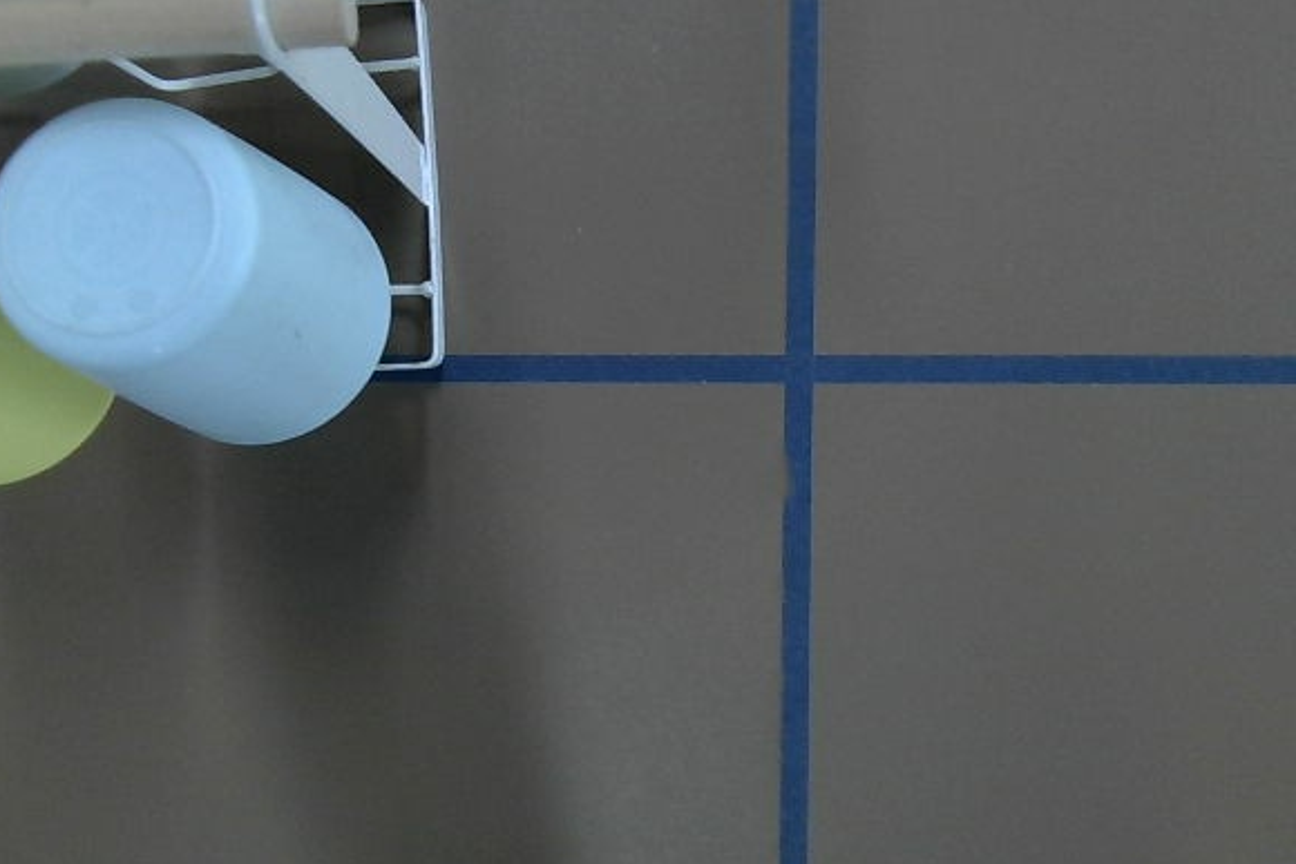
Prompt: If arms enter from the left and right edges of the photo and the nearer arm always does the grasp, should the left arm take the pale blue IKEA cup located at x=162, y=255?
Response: yes

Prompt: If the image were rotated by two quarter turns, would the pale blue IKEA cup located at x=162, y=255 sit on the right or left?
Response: right

